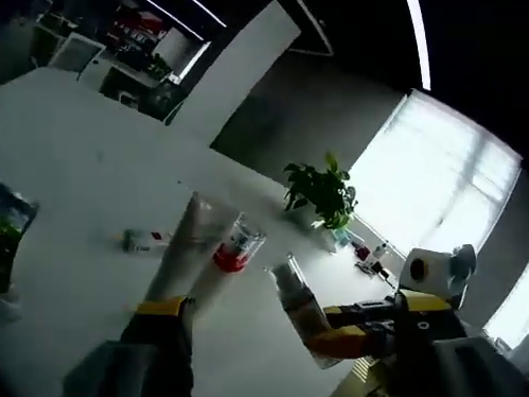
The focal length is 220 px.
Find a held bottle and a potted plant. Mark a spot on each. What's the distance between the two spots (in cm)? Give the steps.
Held bottle: at (293, 294), depth ~ 16.8 cm
Potted plant: at (322, 193), depth ~ 102.5 cm
Gap across the image ~ 15.4 cm
Depth gap = 102.5 - 16.8 = 85.7 cm
Straight-line distance = sqrt(gap across the image**2 + depth gap**2) = sqrt(15.4**2 + 85.7**2) = 87.1 cm
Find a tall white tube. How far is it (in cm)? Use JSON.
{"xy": [197, 241], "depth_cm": 17.1}
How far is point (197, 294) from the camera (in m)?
0.215
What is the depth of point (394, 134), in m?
2.562
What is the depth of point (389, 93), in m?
2.690
